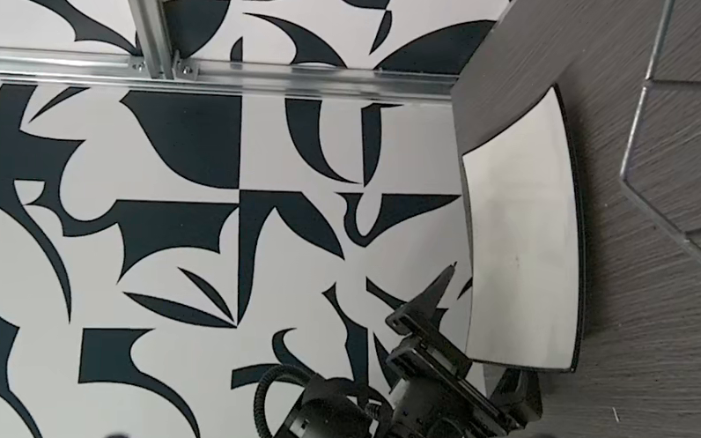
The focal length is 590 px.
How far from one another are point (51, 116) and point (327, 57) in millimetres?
370

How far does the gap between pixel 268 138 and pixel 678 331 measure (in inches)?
21.39

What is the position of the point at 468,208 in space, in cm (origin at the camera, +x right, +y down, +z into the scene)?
(14.4, -1.6, 74.3)

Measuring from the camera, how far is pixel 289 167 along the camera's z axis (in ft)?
2.624

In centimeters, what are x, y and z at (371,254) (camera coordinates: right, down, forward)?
(2.4, 3.9, 79.6)

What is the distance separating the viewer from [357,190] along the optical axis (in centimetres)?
81.1

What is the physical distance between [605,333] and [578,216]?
85mm

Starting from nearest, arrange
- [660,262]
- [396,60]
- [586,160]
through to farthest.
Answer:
[660,262], [586,160], [396,60]

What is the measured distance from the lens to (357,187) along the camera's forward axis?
0.812m

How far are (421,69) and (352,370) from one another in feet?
1.271

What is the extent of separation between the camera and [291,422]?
489mm

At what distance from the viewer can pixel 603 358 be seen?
1.595 ft

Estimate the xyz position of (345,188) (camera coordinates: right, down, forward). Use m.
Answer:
(-0.009, -0.043, 0.809)

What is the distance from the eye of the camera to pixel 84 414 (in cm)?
68.8

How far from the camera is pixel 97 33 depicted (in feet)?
2.319

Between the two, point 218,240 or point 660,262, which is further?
point 218,240

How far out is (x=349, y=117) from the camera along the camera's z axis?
83.3 centimetres

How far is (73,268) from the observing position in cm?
71.8

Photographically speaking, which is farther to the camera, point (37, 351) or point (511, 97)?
point (37, 351)

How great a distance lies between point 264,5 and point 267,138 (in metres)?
0.187

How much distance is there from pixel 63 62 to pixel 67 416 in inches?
15.92

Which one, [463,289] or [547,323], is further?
[463,289]

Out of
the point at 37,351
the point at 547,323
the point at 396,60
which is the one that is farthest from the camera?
the point at 396,60
